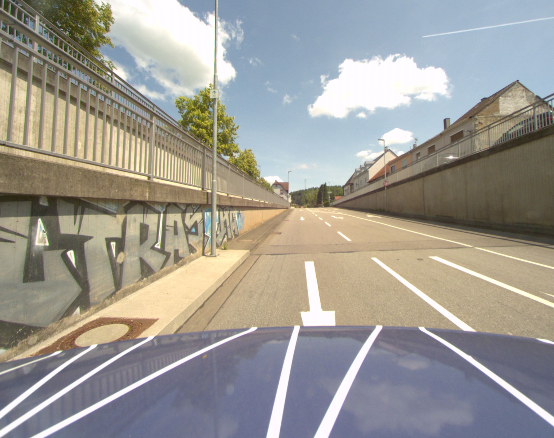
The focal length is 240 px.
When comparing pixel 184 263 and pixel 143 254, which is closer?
pixel 143 254

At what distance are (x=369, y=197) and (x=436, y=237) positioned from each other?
81.4ft

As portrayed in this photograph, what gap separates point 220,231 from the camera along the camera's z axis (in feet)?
27.3

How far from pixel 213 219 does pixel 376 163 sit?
55.9 metres

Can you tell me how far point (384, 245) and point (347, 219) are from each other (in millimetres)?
12702

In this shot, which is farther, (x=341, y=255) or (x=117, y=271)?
(x=341, y=255)

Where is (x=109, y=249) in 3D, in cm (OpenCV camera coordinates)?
(-230, 41, 364)

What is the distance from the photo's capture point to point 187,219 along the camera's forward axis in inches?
234

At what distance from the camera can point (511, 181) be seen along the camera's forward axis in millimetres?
10384

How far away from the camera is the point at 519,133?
9857 millimetres

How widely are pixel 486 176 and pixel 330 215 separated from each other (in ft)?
52.6

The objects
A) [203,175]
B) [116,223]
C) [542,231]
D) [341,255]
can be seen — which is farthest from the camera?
[542,231]

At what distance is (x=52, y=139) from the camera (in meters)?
2.87

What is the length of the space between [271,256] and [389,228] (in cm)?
903

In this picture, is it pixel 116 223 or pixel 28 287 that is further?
pixel 116 223

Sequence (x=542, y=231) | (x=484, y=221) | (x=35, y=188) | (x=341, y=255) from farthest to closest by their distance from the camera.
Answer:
1. (x=484, y=221)
2. (x=542, y=231)
3. (x=341, y=255)
4. (x=35, y=188)

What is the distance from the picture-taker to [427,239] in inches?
377

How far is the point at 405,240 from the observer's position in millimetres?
9581

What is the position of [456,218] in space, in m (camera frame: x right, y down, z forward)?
(11.50, -0.05, 14.54)

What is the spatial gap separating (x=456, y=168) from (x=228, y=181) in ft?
46.6

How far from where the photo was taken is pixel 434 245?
8.27 meters

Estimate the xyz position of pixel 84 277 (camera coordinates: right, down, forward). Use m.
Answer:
(-2.33, 0.70, 3.25)

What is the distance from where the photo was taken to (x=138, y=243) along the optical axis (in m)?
4.22
